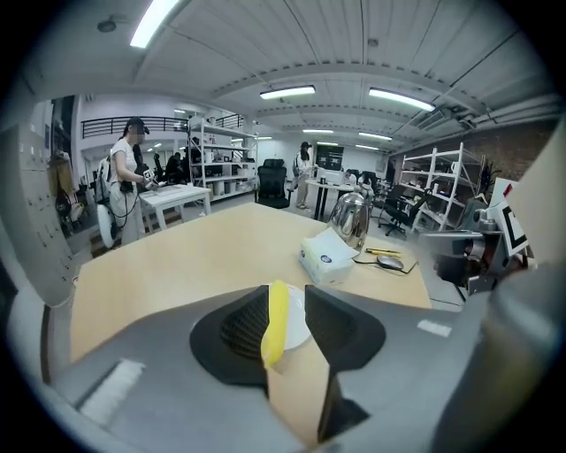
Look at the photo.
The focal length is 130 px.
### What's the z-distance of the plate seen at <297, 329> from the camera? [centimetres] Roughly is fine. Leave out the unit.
22

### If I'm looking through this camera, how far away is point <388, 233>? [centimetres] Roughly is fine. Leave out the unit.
222

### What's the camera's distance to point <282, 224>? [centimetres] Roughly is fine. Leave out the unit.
65

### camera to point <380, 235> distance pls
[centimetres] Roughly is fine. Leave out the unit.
226

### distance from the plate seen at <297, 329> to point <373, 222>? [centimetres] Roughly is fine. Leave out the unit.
334

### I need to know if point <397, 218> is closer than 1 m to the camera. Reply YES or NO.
NO

